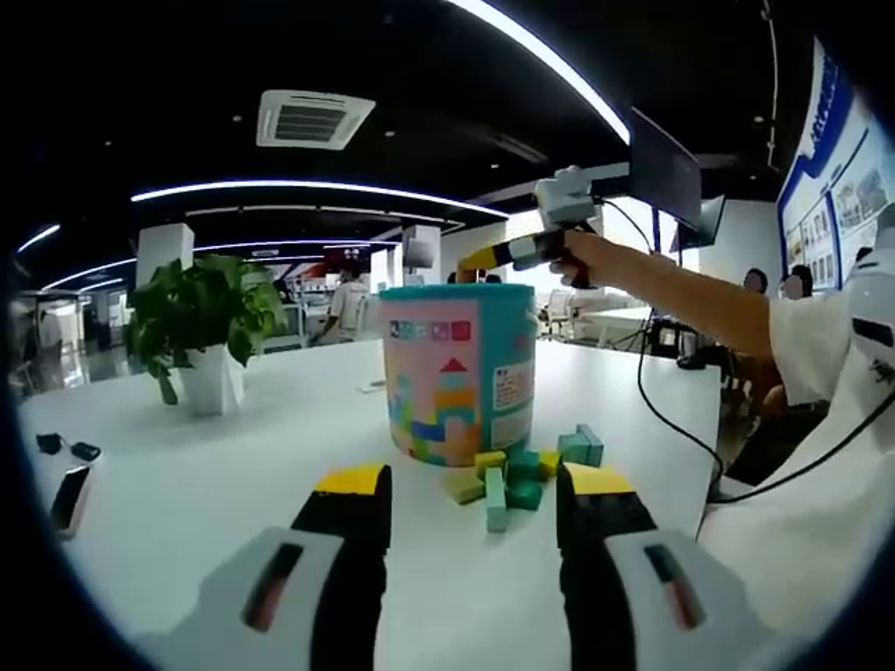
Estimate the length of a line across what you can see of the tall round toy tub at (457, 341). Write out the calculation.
Physical size ≈ 17.2 cm
Edge pixels: (386, 378), (533, 370)
Size in pixels = √((533 − 386)² + (378 − 370)²) = 147 px
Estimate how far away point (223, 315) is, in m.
0.37
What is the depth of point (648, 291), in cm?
30.3
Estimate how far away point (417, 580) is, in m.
0.16
